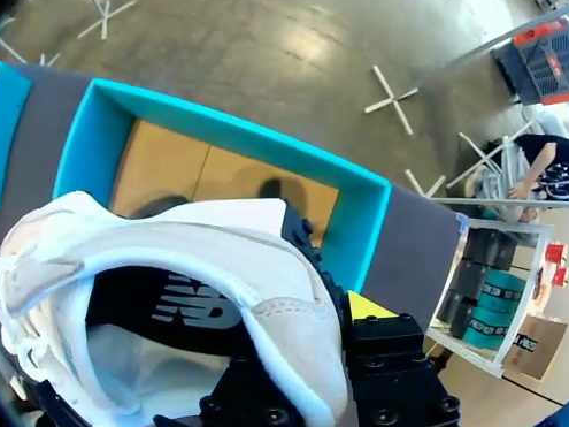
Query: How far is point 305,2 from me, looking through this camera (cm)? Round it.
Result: 110
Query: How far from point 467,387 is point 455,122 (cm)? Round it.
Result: 195
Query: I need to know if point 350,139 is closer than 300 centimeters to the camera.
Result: yes
